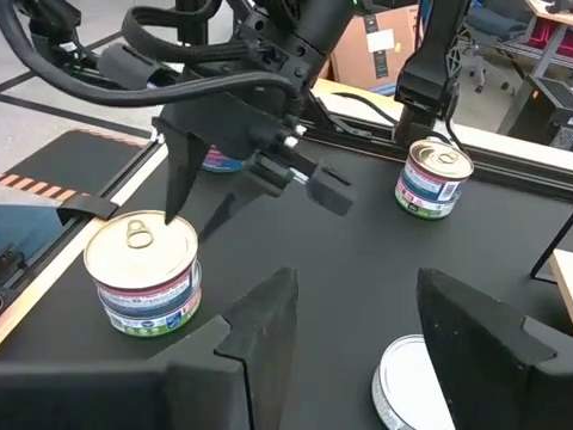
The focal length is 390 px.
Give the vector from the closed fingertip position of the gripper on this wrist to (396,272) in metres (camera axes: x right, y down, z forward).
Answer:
(0.105, 0.047, 0.323)

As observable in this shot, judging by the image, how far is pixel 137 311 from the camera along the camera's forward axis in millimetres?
318

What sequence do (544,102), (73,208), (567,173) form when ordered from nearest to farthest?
(73,208) → (567,173) → (544,102)

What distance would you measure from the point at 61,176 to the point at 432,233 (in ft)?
5.521

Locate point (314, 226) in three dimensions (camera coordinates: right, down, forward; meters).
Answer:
(0.036, 0.014, 0.474)

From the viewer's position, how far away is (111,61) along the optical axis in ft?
0.782

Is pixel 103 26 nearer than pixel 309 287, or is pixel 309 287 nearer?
pixel 309 287

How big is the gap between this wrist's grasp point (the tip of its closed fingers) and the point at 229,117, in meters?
0.145

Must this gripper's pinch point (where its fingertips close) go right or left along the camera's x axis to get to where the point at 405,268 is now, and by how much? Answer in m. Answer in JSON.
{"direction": "right", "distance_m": 0.117}

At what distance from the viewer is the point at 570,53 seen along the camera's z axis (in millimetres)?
3466

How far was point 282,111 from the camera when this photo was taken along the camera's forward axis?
227mm

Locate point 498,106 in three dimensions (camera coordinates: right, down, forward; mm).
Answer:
(1737, -886, 3007)

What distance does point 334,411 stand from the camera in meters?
0.312

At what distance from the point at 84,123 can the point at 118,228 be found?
6.486ft

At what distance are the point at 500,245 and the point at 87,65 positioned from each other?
0.704 m

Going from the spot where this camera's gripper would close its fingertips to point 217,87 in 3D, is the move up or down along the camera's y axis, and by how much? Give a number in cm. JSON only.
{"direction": "up", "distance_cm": 8.1}

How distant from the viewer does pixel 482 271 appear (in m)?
0.446

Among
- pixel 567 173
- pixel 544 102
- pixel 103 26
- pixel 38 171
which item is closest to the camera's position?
pixel 567 173

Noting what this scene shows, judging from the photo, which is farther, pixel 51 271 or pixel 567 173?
pixel 567 173

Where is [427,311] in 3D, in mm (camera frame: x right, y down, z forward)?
(35, 24, 93)

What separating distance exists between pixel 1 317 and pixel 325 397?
0.281m

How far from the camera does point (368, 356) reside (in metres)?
0.351

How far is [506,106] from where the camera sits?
3.029 metres

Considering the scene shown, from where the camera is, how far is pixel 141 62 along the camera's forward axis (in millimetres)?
240

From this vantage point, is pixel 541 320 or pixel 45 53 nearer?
pixel 541 320

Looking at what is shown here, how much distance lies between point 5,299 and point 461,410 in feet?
1.294

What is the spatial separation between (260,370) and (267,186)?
19.2cm
